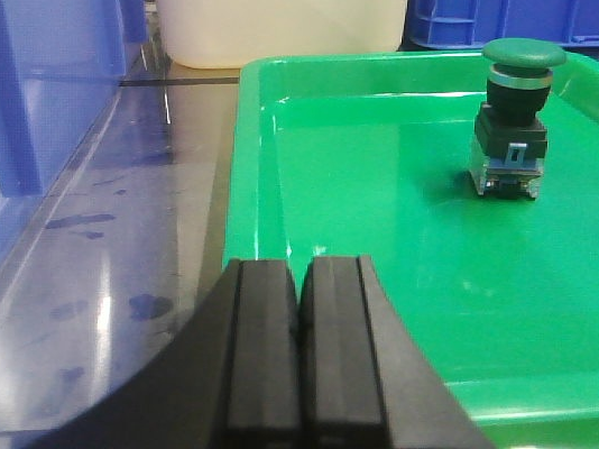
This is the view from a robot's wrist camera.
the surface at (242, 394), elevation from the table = 0.089 m
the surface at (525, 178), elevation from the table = 0.016 m
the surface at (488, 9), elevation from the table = 0.043 m
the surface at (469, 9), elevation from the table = 0.043 m
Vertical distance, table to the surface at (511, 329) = 0.000 m
